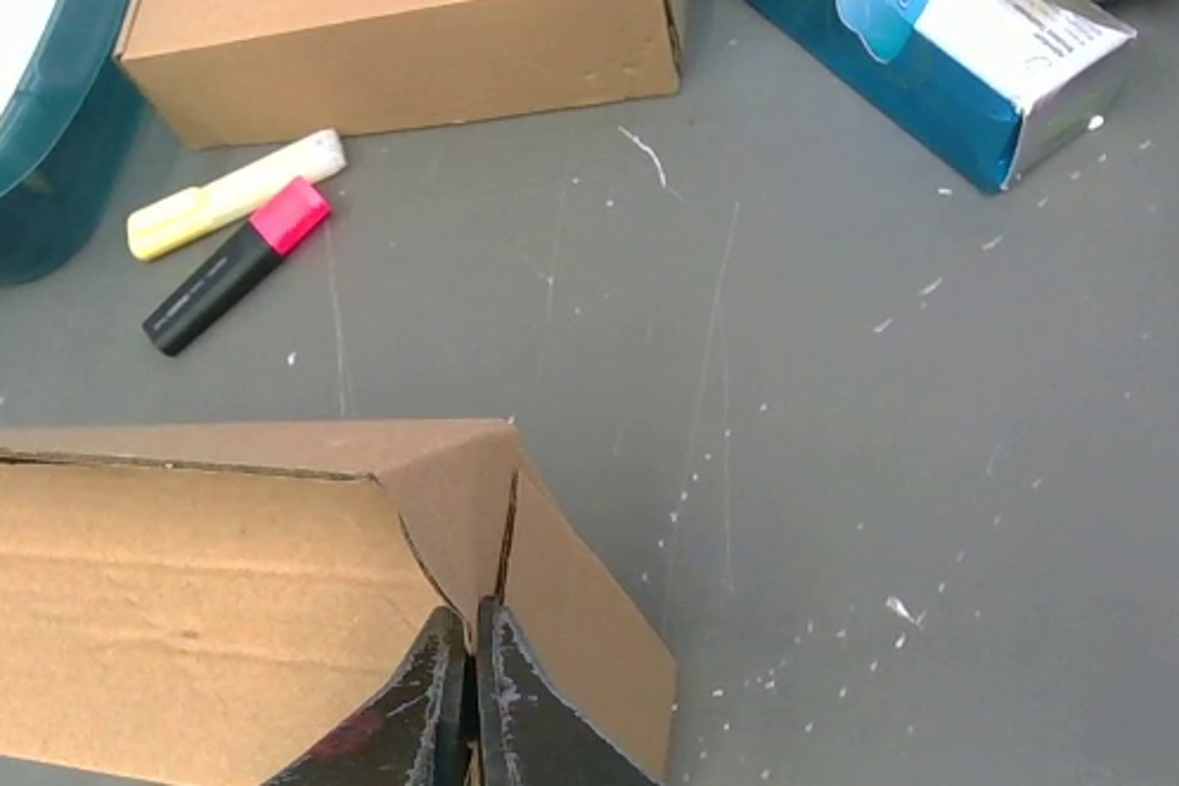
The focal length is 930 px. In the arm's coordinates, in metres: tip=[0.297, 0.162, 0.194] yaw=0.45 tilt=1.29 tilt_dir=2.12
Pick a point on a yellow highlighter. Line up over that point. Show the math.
Yellow highlighter: pixel (181, 218)
Where the gripper would land: (476, 626)
Offset right in the image ≈ -0.213 m
Offset up in the image ≈ 0.265 m
Image right, in the arm's axes = (cos(yaw), sin(yaw)) = (cos(0.45), sin(0.45)) = (0.900, 0.435)
Image up, in the arm's axes = (-sin(yaw), cos(yaw)) = (-0.435, 0.900)
Move = offset right × image right + offset up × image up = -0.213 × (0.900, 0.435) + 0.265 × (-0.435, 0.900) = (-0.307, 0.146) m
Goal = tip + move = (0.297, 0.162) + (-0.307, 0.146) = (-0.010, 0.308) m
Distance to move = √((-0.307)² + 0.146²) = 0.340 m
Lined up already (within 0.02 m)? 0.340 ≥ 0.02, so no
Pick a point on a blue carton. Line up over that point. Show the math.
Blue carton: pixel (943, 29)
Where the gripper would land: (476, 626)
Offset right in the image ≈ 0.126 m
Offset up in the image ≈ 0.242 m
Image right, in the arm's axes = (cos(yaw), sin(yaw)) = (cos(0.45), sin(0.45)) = (0.900, 0.435)
Image up, in the arm's axes = (-sin(yaw), cos(yaw)) = (-0.435, 0.900)
Move = offset right × image right + offset up × image up = 0.126 × (0.900, 0.435) + 0.242 × (-0.435, 0.900) = (0.008, 0.273) m
Goal = tip + move = (0.297, 0.162) + (0.008, 0.273) = (0.305, 0.435) m
Distance to move = √(0.008² + 0.273²) = 0.273 m
Lined up already (within 0.02 m)? 0.273 ≥ 0.02, so no
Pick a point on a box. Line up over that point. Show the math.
Box: pixel (271, 31)
Where the gripper would land: (476, 626)
Offset right in the image ≈ -0.139 m
Offset up in the image ≈ 0.312 m
Image right, in the arm's axes = (cos(yaw), sin(yaw)) = (cos(0.45), sin(0.45)) = (0.900, 0.435)
Image up, in the arm's axes = (-sin(yaw), cos(yaw)) = (-0.435, 0.900)
Move = offset right × image right + offset up × image up = -0.139 × (0.900, 0.435) + 0.312 × (-0.435, 0.900) = (-0.261, 0.220) m
Goal = tip + move = (0.297, 0.162) + (-0.261, 0.220) = (0.036, 0.382) m
Distance to move = √((-0.261)² + 0.220²) = 0.341 m
Lined up already (within 0.02 m)? 0.341 ≥ 0.02, so no
